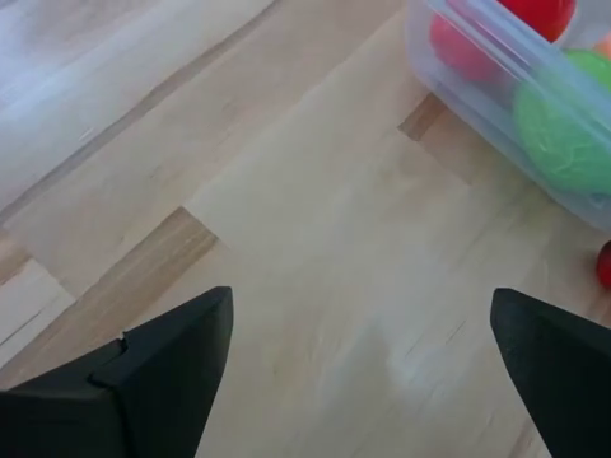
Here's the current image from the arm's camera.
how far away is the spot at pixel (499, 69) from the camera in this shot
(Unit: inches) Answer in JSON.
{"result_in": 6.5}

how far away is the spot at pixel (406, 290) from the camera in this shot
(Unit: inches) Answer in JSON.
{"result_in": 6.8}

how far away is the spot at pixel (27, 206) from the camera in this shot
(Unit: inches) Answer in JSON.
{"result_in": 6.8}

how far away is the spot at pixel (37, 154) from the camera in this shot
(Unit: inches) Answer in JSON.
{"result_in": 7.1}

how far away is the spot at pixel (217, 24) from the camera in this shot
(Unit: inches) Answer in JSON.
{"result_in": 8.3}

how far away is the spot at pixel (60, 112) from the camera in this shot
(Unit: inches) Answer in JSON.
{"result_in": 7.4}

